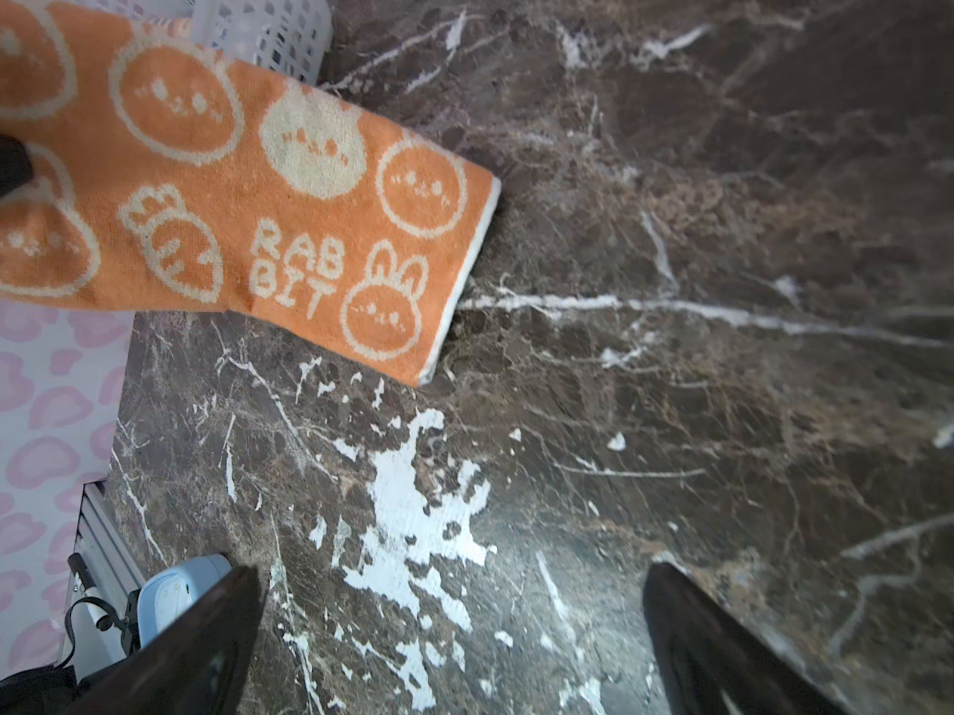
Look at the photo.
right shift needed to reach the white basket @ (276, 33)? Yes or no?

No

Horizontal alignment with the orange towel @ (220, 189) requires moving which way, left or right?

I'm going with left.

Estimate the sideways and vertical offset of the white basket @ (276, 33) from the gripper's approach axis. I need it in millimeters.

Aligning the claw with the white basket @ (276, 33) in the gripper's own frame takes 116 millimeters left and 151 millimeters up.

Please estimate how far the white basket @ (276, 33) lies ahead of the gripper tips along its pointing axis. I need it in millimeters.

Looks like 281 millimeters.

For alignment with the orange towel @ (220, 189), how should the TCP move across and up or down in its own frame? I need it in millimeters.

The gripper should go 112 millimeters left and 68 millimeters up.

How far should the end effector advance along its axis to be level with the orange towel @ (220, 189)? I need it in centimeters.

15.4 centimeters or so.

